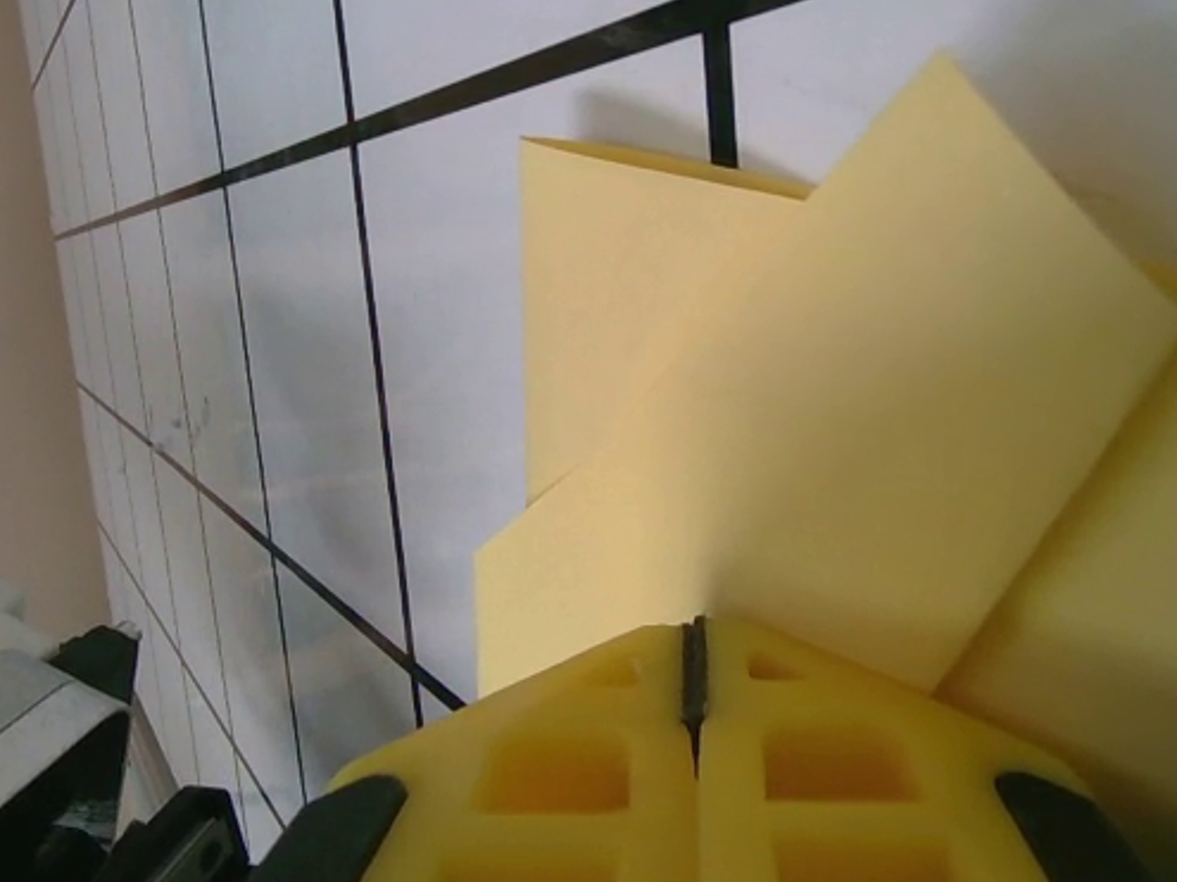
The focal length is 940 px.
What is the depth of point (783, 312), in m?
0.080
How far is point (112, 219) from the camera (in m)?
0.417
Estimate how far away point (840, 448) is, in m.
0.077
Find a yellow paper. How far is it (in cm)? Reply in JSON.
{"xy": [880, 414], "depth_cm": 7.3}
